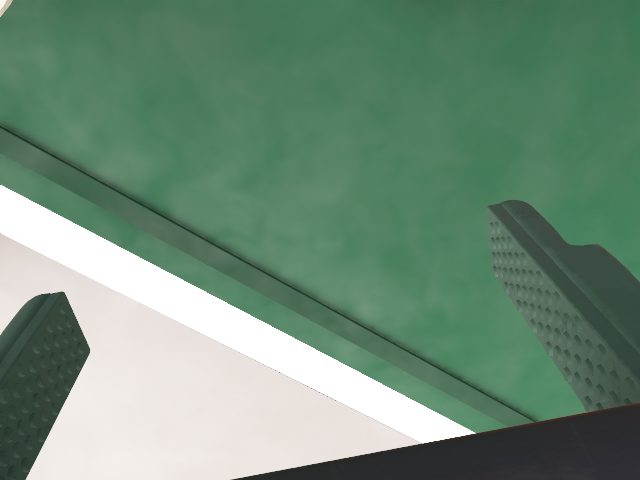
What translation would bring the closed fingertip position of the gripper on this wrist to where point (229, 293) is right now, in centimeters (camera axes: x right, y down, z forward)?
(-4.9, 2.4, 22.5)

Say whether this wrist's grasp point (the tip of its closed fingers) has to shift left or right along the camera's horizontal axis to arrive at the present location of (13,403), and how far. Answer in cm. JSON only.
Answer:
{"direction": "left", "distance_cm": 5.3}

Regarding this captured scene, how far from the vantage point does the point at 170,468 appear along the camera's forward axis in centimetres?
156.9

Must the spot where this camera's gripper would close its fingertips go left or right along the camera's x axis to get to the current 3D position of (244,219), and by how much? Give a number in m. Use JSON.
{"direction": "left", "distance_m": 0.036}

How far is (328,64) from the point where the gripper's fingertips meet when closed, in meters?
0.200

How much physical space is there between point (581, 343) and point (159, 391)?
1476mm

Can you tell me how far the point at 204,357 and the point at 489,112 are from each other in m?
1.208

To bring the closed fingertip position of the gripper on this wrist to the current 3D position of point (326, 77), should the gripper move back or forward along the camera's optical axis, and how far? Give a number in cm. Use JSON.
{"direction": "forward", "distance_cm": 17.0}

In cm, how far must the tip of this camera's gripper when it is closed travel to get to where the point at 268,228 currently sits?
20.9

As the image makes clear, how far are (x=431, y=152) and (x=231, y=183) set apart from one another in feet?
0.399

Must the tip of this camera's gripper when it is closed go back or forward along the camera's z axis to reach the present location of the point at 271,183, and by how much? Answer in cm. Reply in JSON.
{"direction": "forward", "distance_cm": 19.5}

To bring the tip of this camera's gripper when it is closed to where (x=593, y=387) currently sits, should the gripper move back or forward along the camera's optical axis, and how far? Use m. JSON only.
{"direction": "back", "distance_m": 0.052}

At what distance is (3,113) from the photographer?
321 millimetres

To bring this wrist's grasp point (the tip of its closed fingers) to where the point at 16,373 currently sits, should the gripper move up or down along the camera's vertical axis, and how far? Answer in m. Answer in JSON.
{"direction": "down", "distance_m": 0.018}

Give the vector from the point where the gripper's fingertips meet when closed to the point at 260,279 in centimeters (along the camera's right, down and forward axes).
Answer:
(-2.8, 1.5, 21.9)

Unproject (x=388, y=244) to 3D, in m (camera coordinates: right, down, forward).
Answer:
(0.044, 0.003, 0.369)

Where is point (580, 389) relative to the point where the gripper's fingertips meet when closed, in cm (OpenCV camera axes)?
(5.9, 1.7, -4.6)

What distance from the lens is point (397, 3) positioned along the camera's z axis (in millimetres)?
308

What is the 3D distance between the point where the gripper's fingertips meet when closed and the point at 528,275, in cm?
6.3

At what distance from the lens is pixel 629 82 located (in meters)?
0.333
